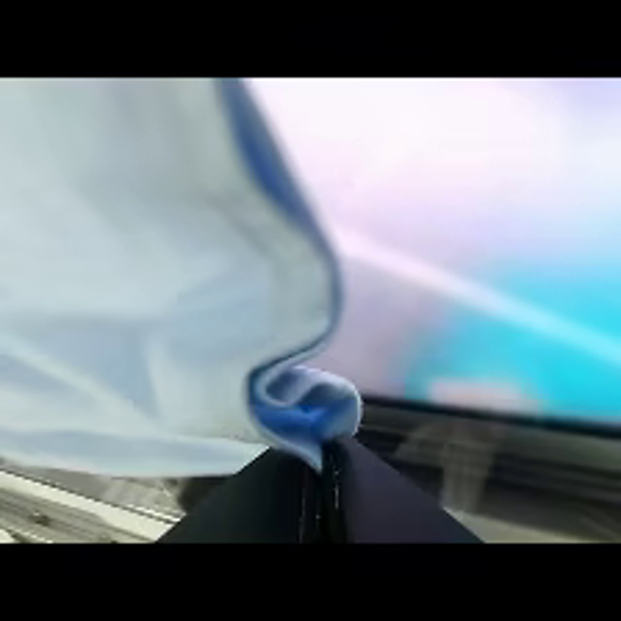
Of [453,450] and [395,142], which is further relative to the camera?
[453,450]

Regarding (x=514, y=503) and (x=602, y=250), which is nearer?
(x=602, y=250)

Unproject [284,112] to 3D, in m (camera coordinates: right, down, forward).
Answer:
(0.003, -0.064, 0.174)

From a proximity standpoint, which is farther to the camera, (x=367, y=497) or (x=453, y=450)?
(x=453, y=450)

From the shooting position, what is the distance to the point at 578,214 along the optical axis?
0.150 meters

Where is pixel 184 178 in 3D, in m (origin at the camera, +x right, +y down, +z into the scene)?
(-0.029, -0.055, 0.211)

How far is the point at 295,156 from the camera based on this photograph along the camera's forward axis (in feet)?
0.602

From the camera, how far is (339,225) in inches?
7.38

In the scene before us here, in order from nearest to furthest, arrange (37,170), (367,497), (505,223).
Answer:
(367,497) → (505,223) → (37,170)

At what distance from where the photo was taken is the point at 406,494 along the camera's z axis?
0.117m

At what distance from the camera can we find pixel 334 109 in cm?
16.0

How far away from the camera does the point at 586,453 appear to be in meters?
0.202

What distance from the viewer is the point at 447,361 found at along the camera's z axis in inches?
8.00

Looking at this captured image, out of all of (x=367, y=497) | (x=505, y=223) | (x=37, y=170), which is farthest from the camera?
(x=37, y=170)

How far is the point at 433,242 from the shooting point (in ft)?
0.571

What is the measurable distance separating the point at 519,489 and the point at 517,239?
10.6 centimetres

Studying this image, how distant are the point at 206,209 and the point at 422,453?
12.0 centimetres

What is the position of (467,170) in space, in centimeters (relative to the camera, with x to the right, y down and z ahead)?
(4.7, -4.3, 15.5)

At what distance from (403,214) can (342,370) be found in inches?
3.00

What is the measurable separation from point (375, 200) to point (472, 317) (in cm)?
4.6

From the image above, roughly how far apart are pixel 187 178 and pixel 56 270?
0.285 ft

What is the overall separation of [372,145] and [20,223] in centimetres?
15.3

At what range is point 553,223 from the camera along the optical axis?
0.154 m
